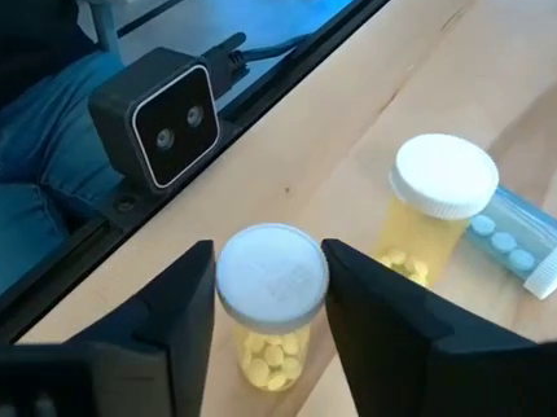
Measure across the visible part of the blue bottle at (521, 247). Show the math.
Physical size ≈ 2.4 cm
Edges: (505, 267), (549, 215)
Size in the image = √((549 − 505)² + (267 − 215)²) = 68 px
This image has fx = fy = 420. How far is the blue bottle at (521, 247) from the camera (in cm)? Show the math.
Depth = focal length × physical size / size in the image = 420 × 2.4 / 68 = 14.8 cm
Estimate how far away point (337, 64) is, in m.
0.256
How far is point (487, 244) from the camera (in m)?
0.159
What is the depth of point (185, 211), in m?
0.190
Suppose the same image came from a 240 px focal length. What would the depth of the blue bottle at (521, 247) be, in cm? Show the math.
Depth = focal length × physical size / size in the image = 240 × 2.4 / 68 = 8.5 cm
